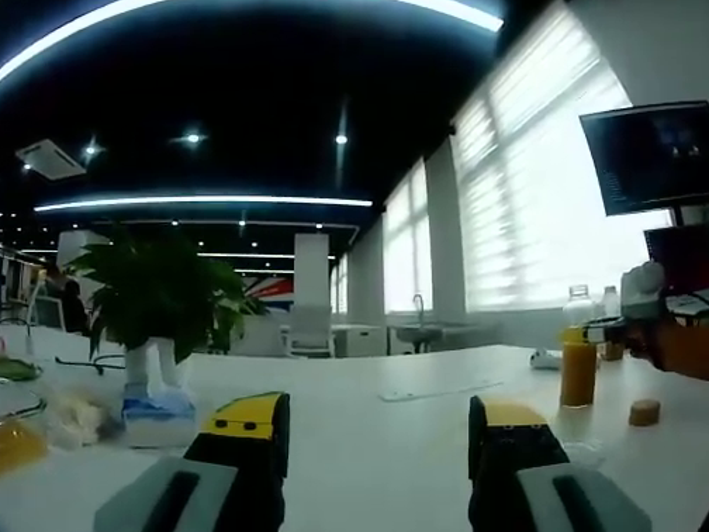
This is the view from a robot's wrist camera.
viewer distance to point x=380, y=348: 319 cm.
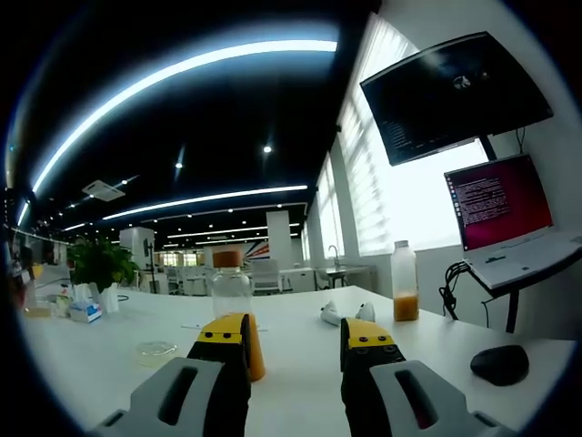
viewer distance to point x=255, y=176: 410 cm.
